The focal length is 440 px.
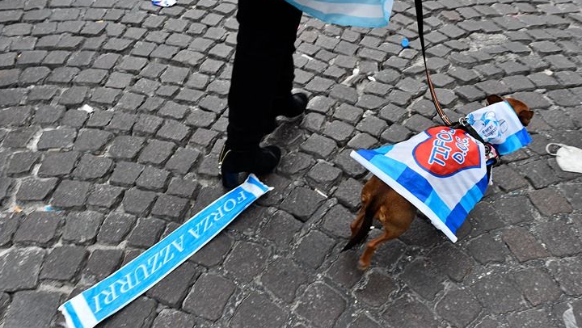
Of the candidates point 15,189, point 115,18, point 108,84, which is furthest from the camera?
point 115,18

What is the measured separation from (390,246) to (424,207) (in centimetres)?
56

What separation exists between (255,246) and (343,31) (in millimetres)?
2508

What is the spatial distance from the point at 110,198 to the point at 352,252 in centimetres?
154

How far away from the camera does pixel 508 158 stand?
3043 millimetres

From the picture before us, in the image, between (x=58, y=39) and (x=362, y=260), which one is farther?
(x=58, y=39)

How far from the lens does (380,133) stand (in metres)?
3.23

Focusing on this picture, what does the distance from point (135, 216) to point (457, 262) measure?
191cm

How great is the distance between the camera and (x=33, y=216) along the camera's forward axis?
8.86 ft

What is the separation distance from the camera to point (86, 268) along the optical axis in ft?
8.03

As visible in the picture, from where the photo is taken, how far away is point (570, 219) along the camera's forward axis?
2.67 meters

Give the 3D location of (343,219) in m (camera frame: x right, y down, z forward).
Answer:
(0.32, 0.34, 2.70)

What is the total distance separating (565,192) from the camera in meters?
2.82

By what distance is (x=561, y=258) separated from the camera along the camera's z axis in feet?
8.11

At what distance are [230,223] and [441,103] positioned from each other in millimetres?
1941

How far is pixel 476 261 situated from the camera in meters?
2.48

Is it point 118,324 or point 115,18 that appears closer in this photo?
point 118,324

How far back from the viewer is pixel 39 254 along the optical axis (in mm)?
2512

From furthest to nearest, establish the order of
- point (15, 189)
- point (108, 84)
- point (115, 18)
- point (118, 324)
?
point (115, 18) > point (108, 84) > point (15, 189) > point (118, 324)

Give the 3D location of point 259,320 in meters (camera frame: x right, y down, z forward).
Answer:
(-0.16, 0.79, 2.25)

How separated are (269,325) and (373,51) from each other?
2.67 metres

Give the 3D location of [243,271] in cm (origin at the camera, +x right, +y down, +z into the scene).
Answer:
(-26, 59, 245)
